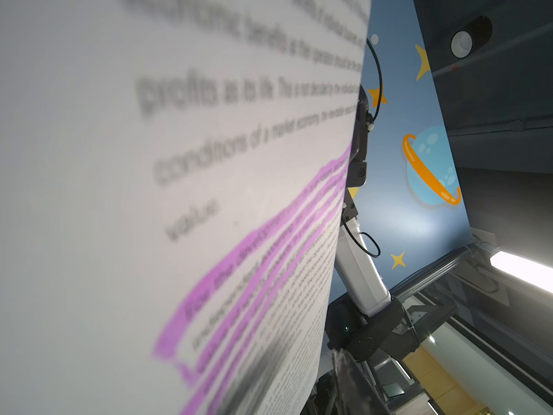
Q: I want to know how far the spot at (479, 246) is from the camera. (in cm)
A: about 76.3 centimetres
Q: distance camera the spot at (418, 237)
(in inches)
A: about 30.2 inches
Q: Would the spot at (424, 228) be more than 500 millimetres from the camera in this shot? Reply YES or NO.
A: YES
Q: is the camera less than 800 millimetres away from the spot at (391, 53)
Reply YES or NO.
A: YES
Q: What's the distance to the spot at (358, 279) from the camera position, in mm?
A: about 351 millimetres
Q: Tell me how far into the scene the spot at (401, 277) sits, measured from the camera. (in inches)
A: about 31.2 inches
